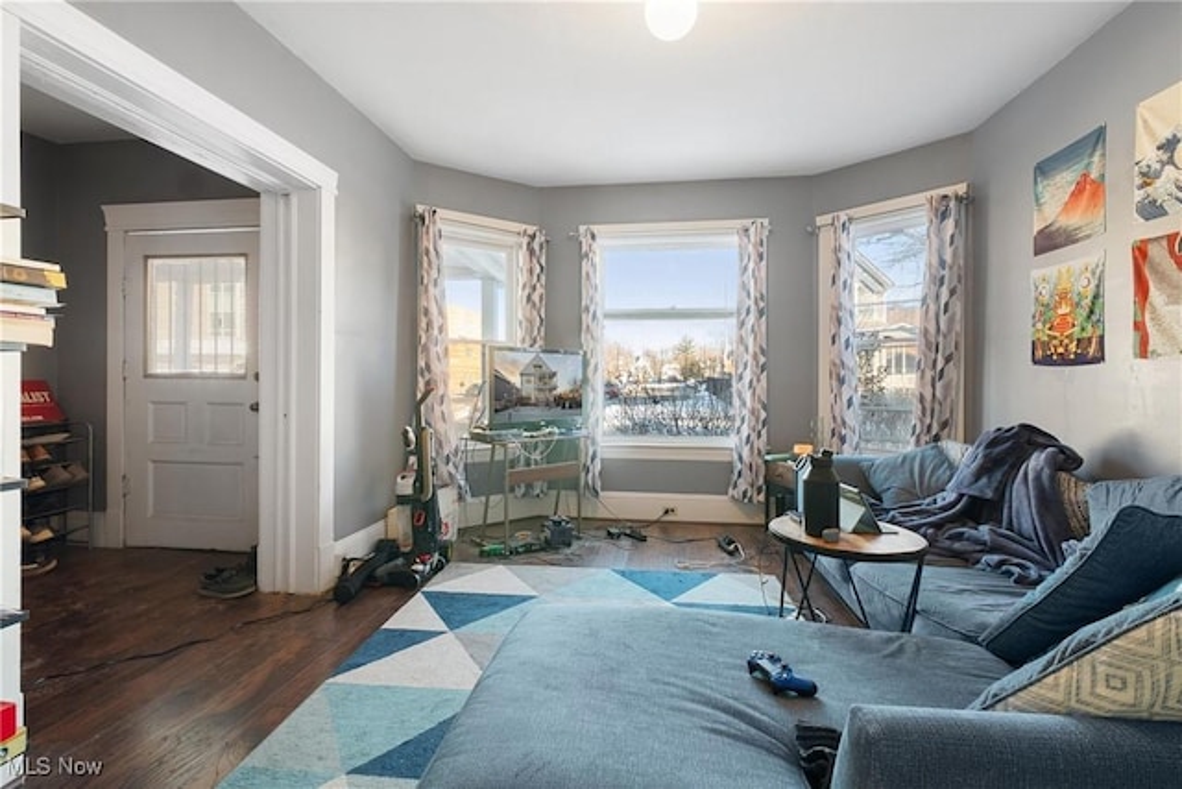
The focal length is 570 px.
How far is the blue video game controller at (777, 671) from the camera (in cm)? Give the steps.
Edges: (750, 653), (812, 697)
Actual size ≈ 18.0 cm
Size in pixels = √((812 - 750)² + (697 - 653)²) = 76 px
Distance from the camera = focal length · actual size / size in pixels = 570 · 18.0 / 76 = 135.0 cm
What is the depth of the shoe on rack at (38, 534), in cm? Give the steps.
Edges: (22, 534), (55, 535)
Actual size ≈ 19.5 cm
Size in pixels = √((55 - 22)² + (535 - 534)²) = 33 px
Distance from the camera = focal length · actual size / size in pixels = 570 · 19.5 / 33 = 336.8 cm
